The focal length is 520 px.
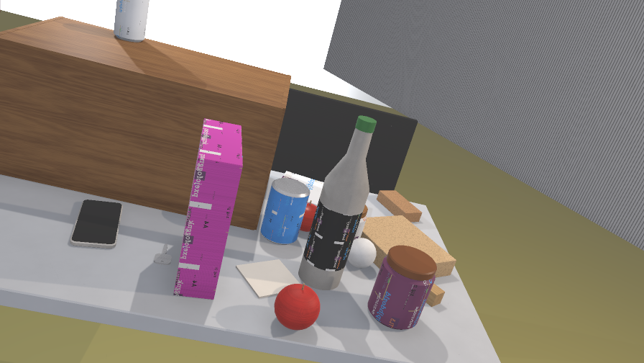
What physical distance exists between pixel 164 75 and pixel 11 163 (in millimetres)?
332

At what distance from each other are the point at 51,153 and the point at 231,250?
1.225 feet

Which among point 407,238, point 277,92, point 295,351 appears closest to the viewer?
point 295,351

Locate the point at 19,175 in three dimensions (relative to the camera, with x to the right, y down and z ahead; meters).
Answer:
(-0.560, -0.011, 0.968)

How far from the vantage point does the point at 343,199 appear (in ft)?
2.727

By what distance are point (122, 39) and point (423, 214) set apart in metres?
0.793

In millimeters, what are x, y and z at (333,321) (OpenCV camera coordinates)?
(18, 222, 831)

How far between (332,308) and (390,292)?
0.102 meters

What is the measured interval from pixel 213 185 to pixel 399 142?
1033 millimetres

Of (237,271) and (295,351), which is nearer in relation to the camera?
(295,351)

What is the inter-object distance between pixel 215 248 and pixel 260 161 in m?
0.245

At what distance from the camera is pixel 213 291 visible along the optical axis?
31.32 inches

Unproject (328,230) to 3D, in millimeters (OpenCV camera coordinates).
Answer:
(10, 79, 856)

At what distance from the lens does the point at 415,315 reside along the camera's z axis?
2.779 feet

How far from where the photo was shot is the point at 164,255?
0.868 metres

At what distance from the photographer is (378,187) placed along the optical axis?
1.727 metres

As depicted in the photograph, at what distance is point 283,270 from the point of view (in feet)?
3.011

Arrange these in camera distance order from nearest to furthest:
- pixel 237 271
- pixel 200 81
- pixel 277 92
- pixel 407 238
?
pixel 237 271 < pixel 200 81 < pixel 277 92 < pixel 407 238

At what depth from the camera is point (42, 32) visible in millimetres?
968

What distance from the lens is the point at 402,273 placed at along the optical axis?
0.815 metres

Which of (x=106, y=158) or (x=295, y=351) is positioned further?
(x=106, y=158)

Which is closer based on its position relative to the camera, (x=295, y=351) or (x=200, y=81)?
(x=295, y=351)

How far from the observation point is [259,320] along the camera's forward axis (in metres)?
0.786
